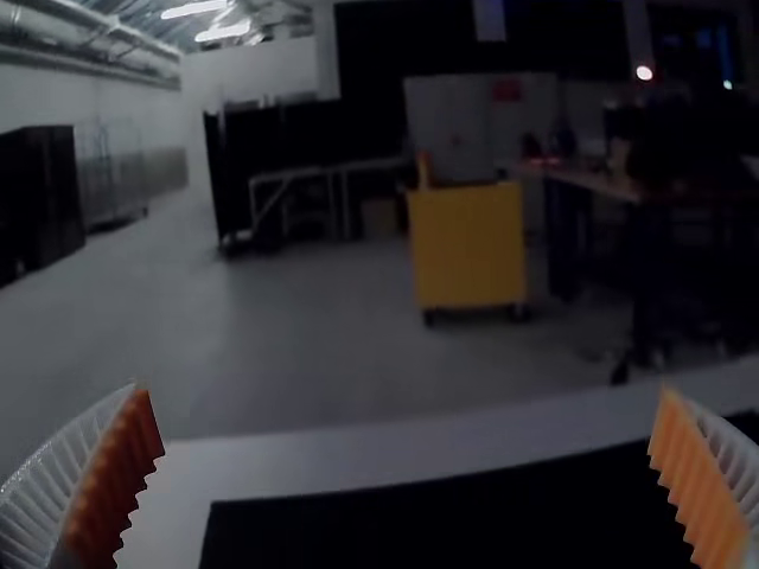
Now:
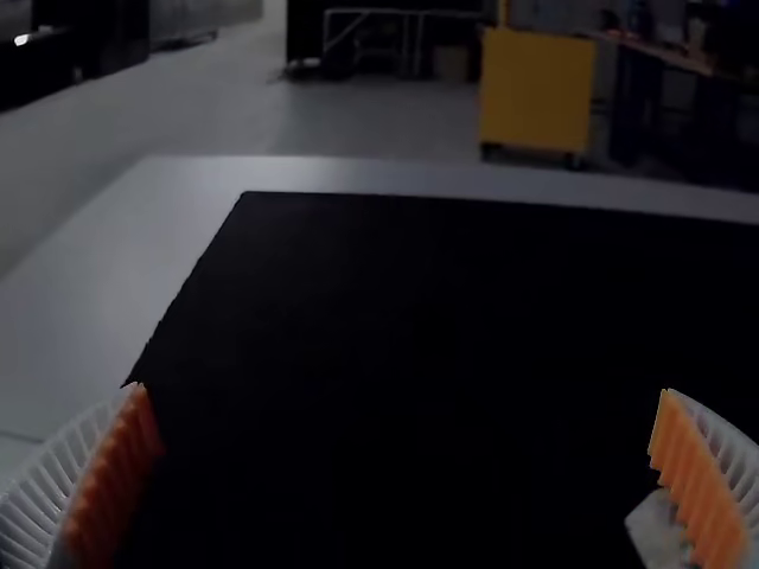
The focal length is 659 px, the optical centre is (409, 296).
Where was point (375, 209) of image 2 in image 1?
[333, 512]
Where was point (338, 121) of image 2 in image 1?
[279, 302]
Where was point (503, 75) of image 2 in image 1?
[433, 237]
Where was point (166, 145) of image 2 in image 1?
[116, 347]
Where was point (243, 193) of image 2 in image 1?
[213, 505]
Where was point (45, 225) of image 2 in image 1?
[17, 443]
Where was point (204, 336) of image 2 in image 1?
out of view
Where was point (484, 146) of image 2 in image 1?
[426, 314]
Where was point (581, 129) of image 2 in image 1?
[518, 276]
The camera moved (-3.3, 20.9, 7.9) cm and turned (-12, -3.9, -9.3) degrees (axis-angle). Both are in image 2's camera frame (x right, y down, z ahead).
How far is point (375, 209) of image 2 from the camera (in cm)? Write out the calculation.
Match in image 1: (333, 512)
Lens distortion: too large to triangulate
Depth ≈ 83.0 cm
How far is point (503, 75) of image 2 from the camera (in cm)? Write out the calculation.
Match in image 1: (433, 237)
Lens distortion: too large to triangulate
Depth ≈ 365.5 cm
